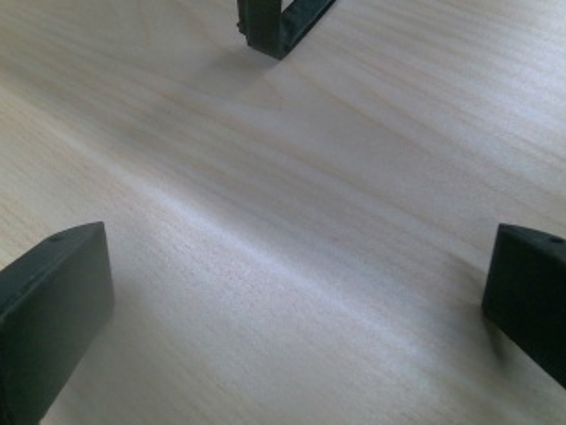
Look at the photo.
Operator: Which is closer: the point at (41, 123), the point at (496, 241)?
(A) the point at (41, 123) (B) the point at (496, 241)
Robot: B
Operator: Depth-wise, the point at (515, 298) or the point at (121, 151): which comes first?
(A) the point at (121, 151) (B) the point at (515, 298)
Robot: B
Operator: The point at (87, 250) or the point at (361, 370): which one is nearer the camera?
(A) the point at (87, 250) (B) the point at (361, 370)
Robot: A
Operator: is the point at (140, 73) further away than 30 cm from cam
(A) No (B) Yes
Robot: A
Operator: If you measured straight from the point at (515, 298) to the point at (361, 370) with a ruler, what would you get?
(A) 4 cm (B) 7 cm (C) 13 cm
Robot: A
Operator: How far apart are the point at (140, 73) and the point at (121, 151) in real space, point to point?
(A) 7 cm (B) 2 cm (C) 5 cm (D) 3 cm
Robot: D
